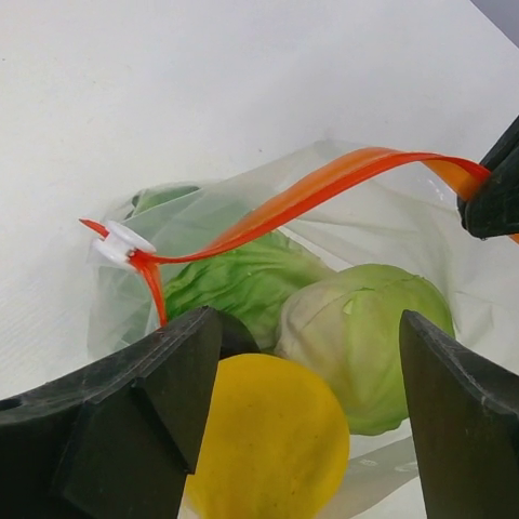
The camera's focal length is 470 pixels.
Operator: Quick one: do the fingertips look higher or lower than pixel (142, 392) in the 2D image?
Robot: higher
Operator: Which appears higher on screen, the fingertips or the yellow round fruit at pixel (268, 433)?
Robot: the fingertips
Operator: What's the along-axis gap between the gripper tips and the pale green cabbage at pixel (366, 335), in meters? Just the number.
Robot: 0.033
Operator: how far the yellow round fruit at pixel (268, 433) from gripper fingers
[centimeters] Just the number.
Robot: 7.0
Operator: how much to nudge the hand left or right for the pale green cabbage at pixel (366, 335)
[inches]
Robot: right 1.0
